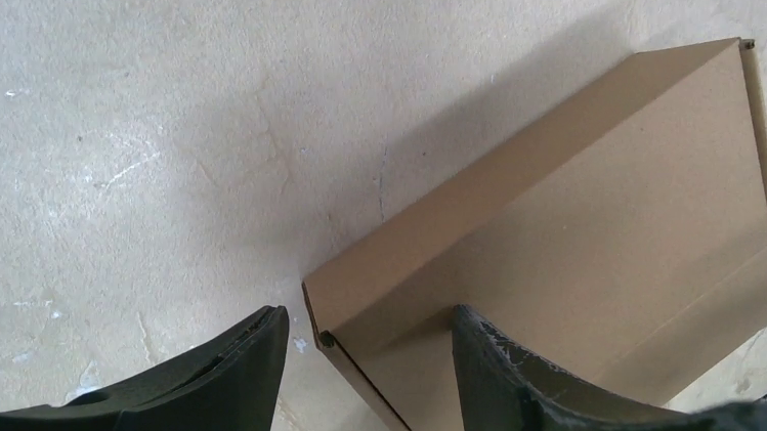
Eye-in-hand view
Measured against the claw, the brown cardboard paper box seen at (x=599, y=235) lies right.
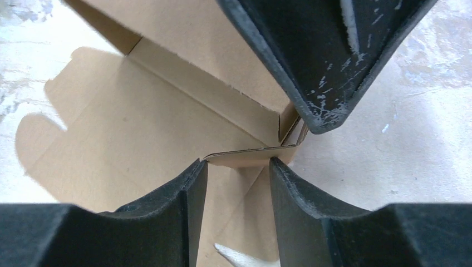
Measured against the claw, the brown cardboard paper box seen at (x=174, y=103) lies left.
